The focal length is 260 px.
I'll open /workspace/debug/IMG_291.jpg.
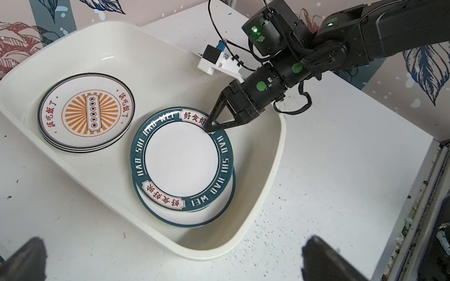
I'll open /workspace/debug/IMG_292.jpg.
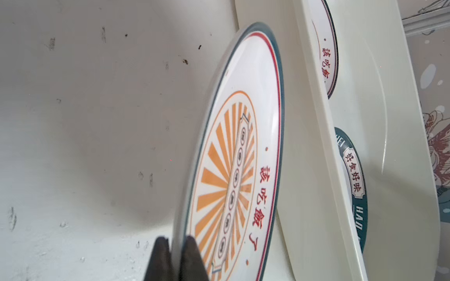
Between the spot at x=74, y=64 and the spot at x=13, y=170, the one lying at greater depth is the spot at x=74, y=64.
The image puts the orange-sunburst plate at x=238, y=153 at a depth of 0.160 m.
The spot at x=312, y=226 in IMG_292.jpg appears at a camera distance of 0.307 m.
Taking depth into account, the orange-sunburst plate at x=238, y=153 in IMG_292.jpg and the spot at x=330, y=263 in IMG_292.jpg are 0.199 m apart.
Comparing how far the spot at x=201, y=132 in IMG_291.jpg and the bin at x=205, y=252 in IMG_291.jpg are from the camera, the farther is the spot at x=201, y=132 in IMG_291.jpg.
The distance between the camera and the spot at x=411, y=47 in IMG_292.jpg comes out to 0.874 m.
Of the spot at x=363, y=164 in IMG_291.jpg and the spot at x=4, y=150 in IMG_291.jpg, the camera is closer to the spot at x=4, y=150 in IMG_291.jpg.
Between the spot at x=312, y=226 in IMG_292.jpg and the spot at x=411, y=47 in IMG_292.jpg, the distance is 0.804 m.
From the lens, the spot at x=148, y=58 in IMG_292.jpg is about 0.216 m away.
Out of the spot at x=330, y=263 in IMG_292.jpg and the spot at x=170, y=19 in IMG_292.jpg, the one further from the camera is the spot at x=330, y=263 in IMG_292.jpg.
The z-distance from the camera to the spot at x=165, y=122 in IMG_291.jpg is 0.507 m.
